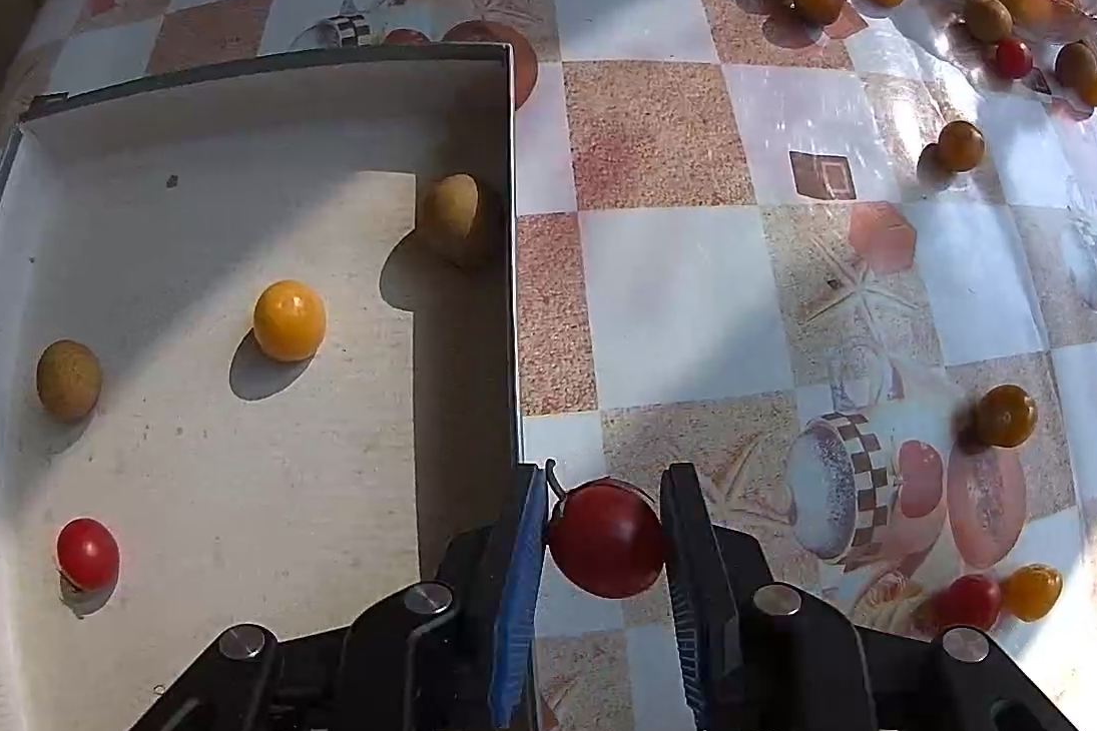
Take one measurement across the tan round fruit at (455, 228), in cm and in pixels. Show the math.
Physical span ≈ 2.4 cm
Edge pixels: (441, 258), (479, 182)
Span in pixels = √((479 − 441)² + (258 − 182)²) = 85 px
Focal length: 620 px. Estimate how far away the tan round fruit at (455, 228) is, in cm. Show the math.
Distance = focal length × physical span / span in pixels = 620 × 2.4 / 85 = 17.5 cm
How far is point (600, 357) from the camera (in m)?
0.189
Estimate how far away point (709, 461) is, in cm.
18.3
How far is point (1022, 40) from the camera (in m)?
0.269
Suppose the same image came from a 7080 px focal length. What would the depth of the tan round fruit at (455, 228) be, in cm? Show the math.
Distance = focal length × physical span / span in pixels = 7080 × 2.4 / 85 = 199.9 cm
